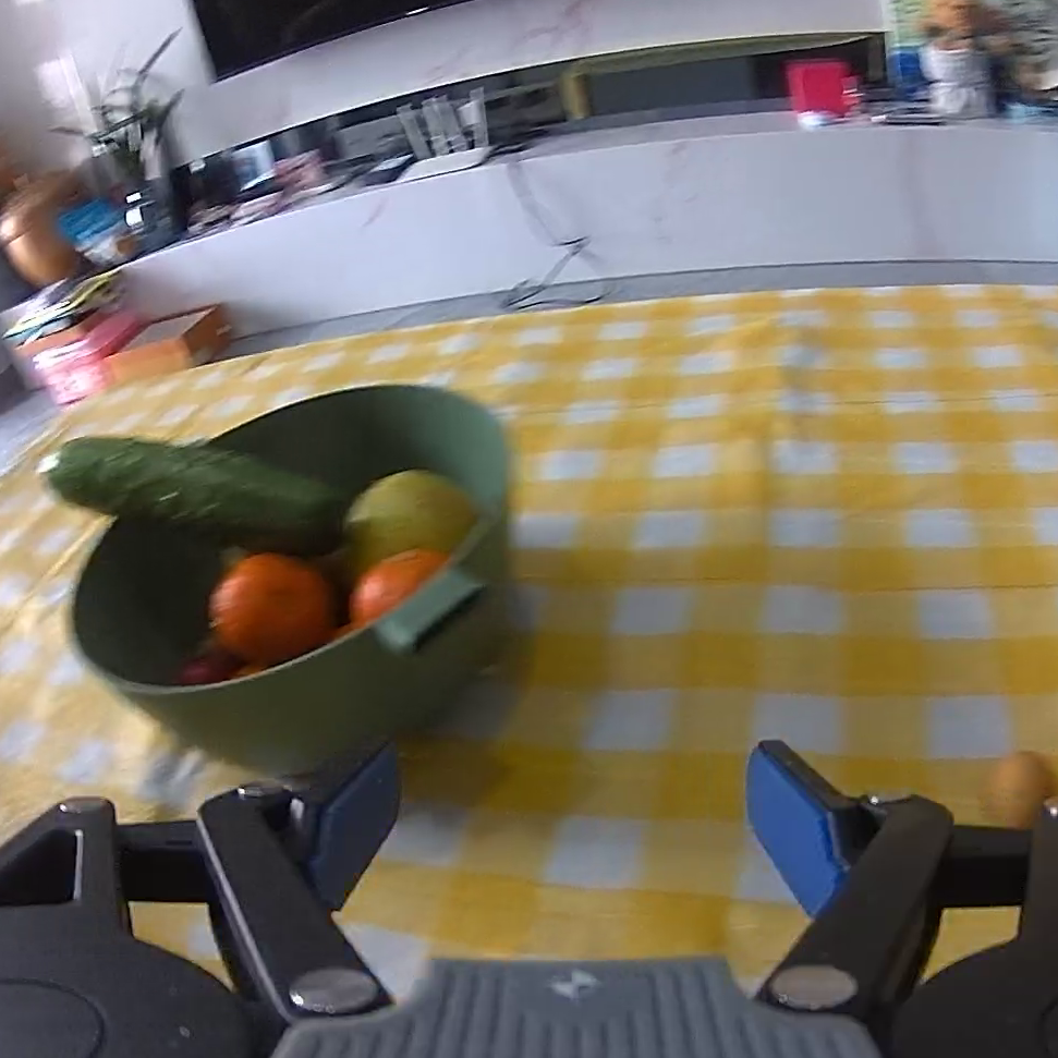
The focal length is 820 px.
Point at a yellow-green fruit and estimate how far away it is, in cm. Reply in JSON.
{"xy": [403, 512], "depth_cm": 32.0}
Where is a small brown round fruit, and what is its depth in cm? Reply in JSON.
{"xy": [1021, 778], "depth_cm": 22.3}
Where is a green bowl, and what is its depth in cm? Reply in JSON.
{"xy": [149, 576], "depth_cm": 34.7}
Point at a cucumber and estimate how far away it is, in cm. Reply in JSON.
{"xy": [216, 493], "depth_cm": 30.2}
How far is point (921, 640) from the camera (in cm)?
29.8
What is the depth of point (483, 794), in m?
0.285
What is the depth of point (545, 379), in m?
0.526
